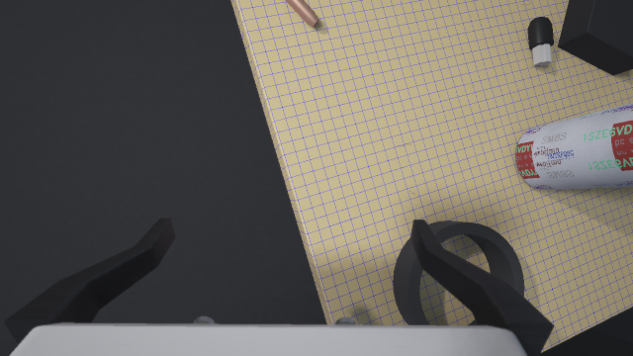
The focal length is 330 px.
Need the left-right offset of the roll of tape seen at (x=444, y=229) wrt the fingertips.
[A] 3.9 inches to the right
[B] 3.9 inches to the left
A
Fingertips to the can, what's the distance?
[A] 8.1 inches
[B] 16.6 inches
A
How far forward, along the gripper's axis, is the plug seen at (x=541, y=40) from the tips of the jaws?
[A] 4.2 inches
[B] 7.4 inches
B
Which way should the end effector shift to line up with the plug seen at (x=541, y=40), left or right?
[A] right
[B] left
A
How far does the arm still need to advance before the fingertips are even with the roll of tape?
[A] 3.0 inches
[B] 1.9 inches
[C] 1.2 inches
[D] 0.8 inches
A
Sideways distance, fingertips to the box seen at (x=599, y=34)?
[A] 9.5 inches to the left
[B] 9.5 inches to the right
B
